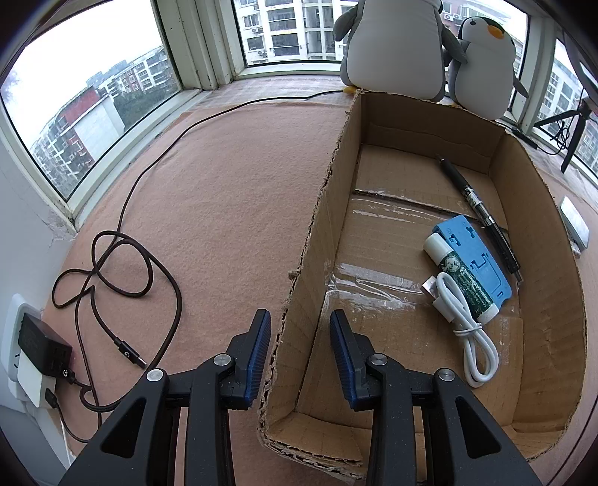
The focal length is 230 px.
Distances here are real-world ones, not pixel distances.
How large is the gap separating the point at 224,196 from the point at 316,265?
13.3 centimetres

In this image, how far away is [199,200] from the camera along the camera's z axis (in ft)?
0.656

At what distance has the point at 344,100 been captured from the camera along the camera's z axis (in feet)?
0.968

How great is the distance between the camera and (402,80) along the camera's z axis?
249mm

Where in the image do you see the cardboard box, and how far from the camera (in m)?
[321,232], 0.110 m

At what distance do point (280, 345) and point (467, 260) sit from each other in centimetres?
13.7

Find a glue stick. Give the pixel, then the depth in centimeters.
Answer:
[464,277], 11.7 centimeters

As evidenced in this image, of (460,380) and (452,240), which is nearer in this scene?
(460,380)

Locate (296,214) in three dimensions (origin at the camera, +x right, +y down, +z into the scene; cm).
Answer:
(-0.3, -3.2, 17.8)

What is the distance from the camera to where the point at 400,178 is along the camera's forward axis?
0.601 feet

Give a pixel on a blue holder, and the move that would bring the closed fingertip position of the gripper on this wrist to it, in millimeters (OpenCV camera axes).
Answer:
[475,258], offset (125, -32, -1)

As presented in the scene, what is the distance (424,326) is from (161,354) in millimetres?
171

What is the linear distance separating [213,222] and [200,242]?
0.070ft

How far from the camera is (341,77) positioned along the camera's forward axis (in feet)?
0.995

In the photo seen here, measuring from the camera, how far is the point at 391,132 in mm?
195

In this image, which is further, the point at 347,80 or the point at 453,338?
the point at 347,80

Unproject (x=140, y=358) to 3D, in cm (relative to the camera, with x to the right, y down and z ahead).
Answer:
(-11.6, 7.5, 12.5)

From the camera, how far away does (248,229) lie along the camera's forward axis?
176 mm

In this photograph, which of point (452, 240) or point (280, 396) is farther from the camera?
point (452, 240)

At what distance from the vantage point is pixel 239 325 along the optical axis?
0.454 feet
